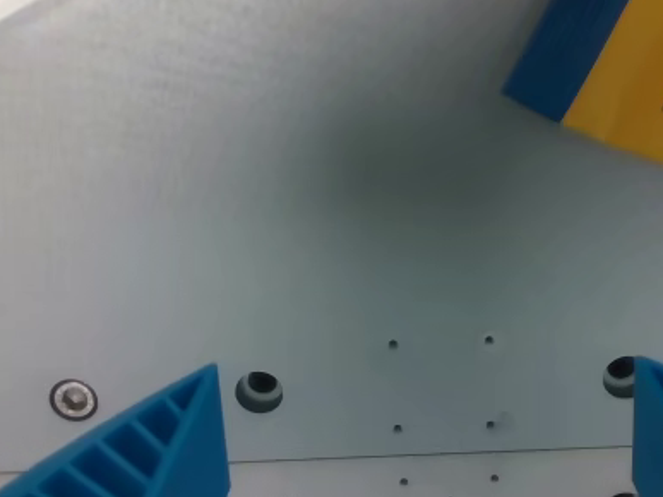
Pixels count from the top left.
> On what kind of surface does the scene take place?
The scene takes place on a smooth, grey, metallic-looking surface with several holes in it.
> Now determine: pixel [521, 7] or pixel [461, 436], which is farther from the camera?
Pixel [461, 436].
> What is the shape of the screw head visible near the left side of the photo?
The screw head is round.
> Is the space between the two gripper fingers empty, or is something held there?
The space between the gripper fingers is empty.
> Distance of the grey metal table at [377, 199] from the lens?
Around 17.8 inches.
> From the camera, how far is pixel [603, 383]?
Around 19.0 inches.
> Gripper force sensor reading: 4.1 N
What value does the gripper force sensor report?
The gripper force sensor reports 4.1 N.
